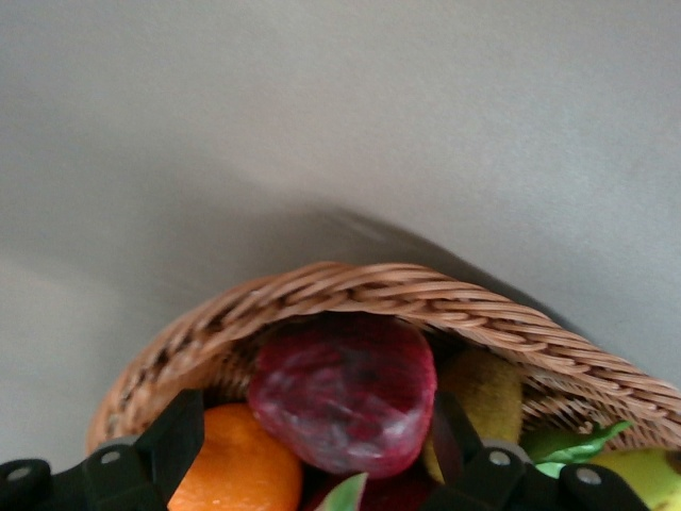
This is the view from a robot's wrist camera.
[request] If this image were spun half a turn, would the gripper appear right of the orange at (229, 468)?
[reply] no
[request] If the aim is to nudge the orange at (229, 468) so it ends up nearer the dark red apple at (346, 395), should the gripper contact the orange at (229, 468) on its left or right side from the camera's perspective?
[reply] left
